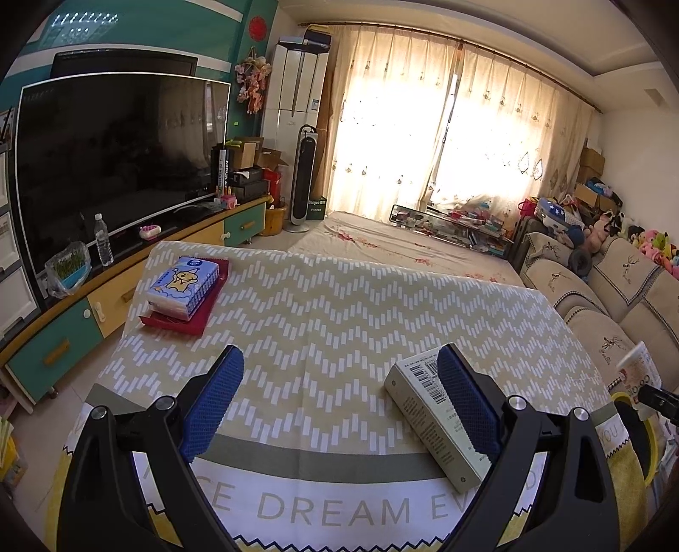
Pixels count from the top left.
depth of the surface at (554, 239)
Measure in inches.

That's 63.6 in.

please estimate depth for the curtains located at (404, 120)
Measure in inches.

Its depth is about 85.4 in.

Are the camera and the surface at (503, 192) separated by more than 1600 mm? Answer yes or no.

Yes

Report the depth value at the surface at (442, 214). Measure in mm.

Around 2350 mm.

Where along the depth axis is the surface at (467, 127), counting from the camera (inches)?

Approximately 78.6 in.

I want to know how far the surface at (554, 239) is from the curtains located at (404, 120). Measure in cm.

About 178.5 cm apart.

